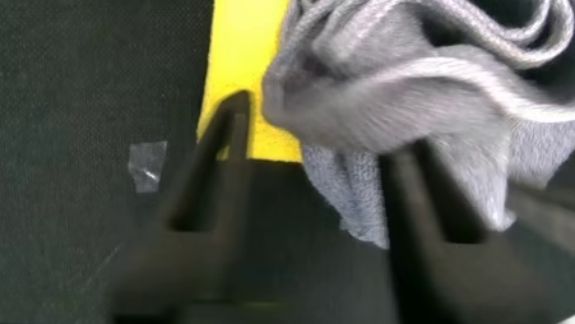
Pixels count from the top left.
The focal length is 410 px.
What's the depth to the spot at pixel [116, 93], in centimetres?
The depth is 18.8 centimetres.
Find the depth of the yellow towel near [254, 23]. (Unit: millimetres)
About 175 millimetres.
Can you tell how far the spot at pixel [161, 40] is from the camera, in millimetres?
Close to 191 millimetres.
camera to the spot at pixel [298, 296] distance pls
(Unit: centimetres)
The depth is 26.4 centimetres.
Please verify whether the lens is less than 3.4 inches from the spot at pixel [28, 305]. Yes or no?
No
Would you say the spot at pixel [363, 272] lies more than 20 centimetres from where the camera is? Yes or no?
Yes
